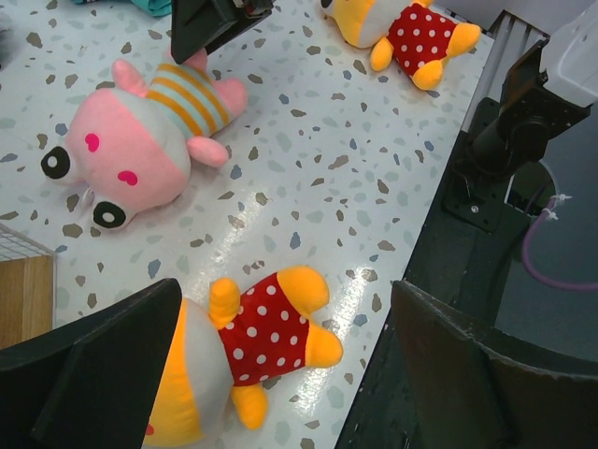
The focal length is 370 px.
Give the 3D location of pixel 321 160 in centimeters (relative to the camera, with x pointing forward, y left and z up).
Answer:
(43.7, -2.0, 8.0)

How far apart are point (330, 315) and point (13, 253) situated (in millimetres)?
307

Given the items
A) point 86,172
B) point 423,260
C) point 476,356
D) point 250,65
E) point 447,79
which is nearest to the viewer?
point 476,356

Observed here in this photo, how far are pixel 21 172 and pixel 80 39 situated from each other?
0.601 ft

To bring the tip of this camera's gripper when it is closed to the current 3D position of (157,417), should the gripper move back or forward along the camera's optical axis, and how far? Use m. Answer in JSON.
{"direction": "forward", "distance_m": 0.106}

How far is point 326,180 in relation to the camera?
42.9 centimetres

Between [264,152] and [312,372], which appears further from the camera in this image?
[264,152]

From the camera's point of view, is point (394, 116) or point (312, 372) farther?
point (394, 116)

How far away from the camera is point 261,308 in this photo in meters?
0.30

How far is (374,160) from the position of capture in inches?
17.73

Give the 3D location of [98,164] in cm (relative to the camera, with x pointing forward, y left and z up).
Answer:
(31.1, 17.8, 5.4)

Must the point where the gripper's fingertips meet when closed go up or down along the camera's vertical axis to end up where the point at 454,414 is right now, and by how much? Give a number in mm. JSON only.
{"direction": "down", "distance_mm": 21}

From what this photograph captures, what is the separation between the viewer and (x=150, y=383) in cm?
11.8

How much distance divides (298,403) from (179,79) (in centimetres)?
33.4

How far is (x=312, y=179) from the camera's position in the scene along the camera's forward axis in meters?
0.43

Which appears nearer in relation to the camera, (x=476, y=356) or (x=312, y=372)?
(x=476, y=356)

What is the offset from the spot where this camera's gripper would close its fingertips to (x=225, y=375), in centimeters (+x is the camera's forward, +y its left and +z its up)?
(12.7, 5.2, -8.8)

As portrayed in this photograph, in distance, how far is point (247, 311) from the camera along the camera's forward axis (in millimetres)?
299

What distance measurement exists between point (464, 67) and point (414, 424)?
1.593ft

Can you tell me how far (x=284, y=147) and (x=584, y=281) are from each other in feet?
1.31

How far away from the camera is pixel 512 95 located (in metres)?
0.36

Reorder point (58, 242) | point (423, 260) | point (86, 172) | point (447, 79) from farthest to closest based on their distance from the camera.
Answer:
point (447, 79) → point (423, 260) → point (58, 242) → point (86, 172)

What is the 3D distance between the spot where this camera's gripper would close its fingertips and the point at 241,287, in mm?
230

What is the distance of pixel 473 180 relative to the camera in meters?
0.45

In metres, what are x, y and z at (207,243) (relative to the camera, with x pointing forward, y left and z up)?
(0.378, 0.101, -0.017)

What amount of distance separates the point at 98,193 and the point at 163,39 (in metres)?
0.24

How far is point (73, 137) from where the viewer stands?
31.1 centimetres
